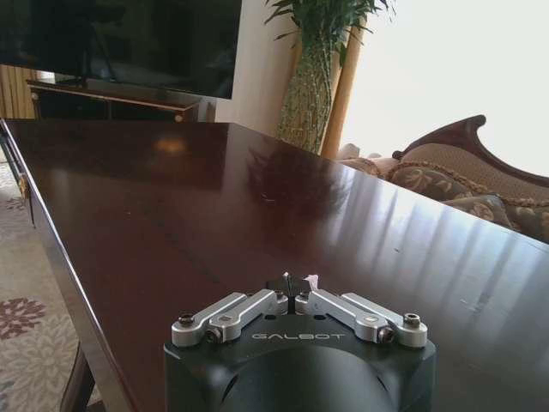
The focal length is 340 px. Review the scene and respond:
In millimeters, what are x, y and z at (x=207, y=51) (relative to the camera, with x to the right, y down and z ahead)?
(-410, -1007, 2146)

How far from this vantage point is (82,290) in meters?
0.203

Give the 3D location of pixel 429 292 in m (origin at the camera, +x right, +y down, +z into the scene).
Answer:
(0.123, 0.065, 0.259)

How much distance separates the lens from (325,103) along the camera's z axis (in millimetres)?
2027

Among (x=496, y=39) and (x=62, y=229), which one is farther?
(x=496, y=39)

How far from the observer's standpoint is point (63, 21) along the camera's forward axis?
1895mm

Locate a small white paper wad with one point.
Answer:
(310, 281)

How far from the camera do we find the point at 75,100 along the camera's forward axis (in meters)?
2.142

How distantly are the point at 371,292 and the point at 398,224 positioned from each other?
15.4 cm

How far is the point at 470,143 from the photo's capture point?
1500 mm

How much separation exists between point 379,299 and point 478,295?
0.091m

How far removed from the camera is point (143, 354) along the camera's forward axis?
168 mm

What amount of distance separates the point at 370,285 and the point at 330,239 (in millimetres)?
69

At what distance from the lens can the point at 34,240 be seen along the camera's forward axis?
61.38 inches

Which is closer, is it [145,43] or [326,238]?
[326,238]

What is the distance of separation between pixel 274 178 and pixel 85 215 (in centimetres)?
24.3

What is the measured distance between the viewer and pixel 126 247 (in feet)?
0.826

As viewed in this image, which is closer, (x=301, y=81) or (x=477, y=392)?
(x=477, y=392)
